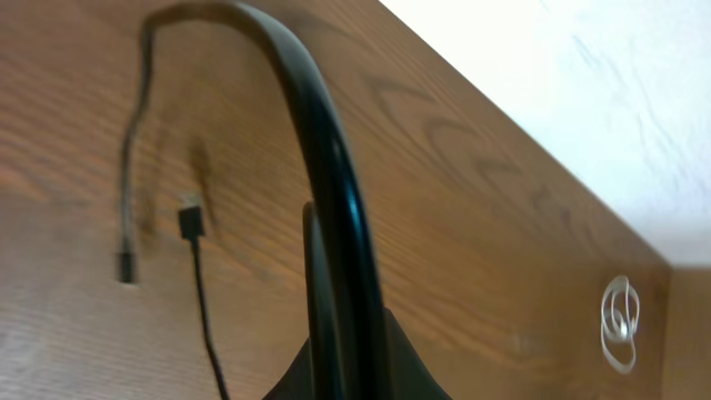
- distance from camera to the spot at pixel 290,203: 0.355 metres
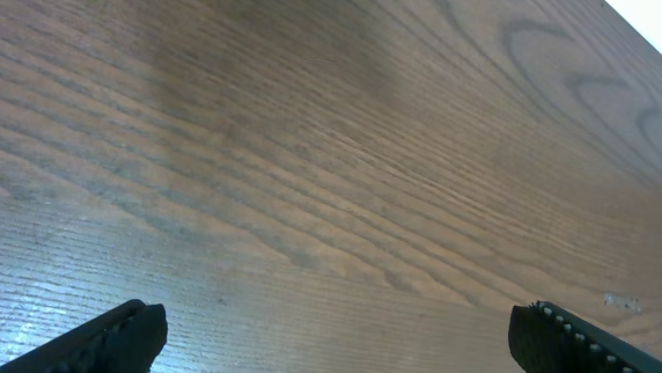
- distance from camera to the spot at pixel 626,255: 0.439 metres
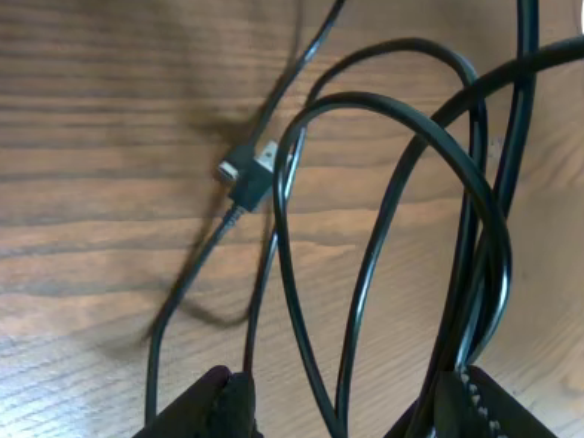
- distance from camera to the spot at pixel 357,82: 0.289 metres
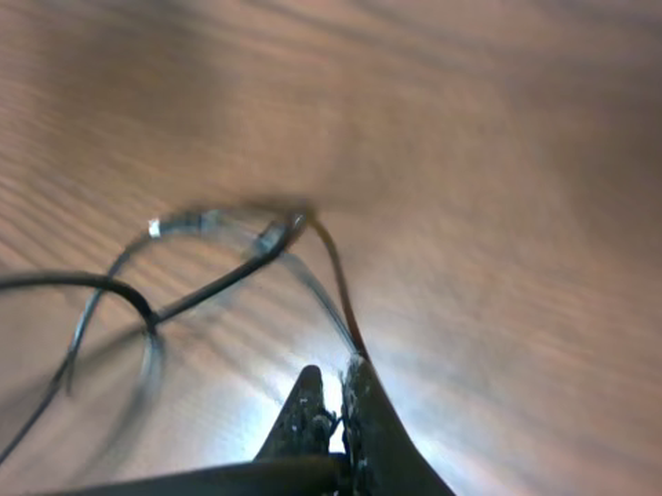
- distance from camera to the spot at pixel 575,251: 0.199 metres
